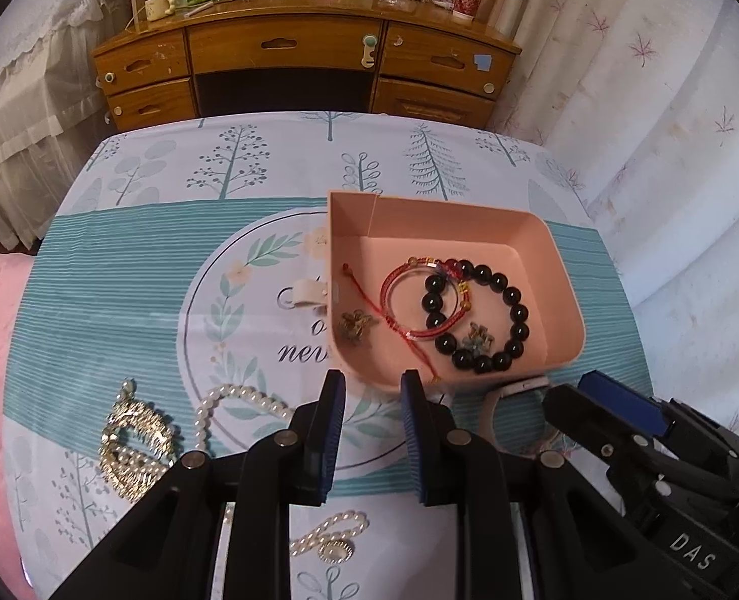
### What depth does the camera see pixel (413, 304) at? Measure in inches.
About 8.7 inches

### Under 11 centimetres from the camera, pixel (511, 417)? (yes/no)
No

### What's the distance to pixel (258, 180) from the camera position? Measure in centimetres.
About 25.9 centimetres

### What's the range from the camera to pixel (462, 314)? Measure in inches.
About 7.8 inches

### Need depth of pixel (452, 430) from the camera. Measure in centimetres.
About 8.1 centimetres

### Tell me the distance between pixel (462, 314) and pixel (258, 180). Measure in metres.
About 0.212 metres

